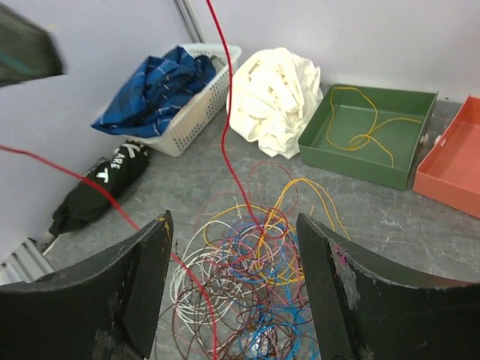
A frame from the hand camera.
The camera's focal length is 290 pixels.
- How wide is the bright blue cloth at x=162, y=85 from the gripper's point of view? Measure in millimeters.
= 118
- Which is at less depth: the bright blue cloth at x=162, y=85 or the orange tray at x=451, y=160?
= orange tray
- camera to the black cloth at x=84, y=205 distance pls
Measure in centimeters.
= 67.8
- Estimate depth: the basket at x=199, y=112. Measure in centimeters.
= 69.9
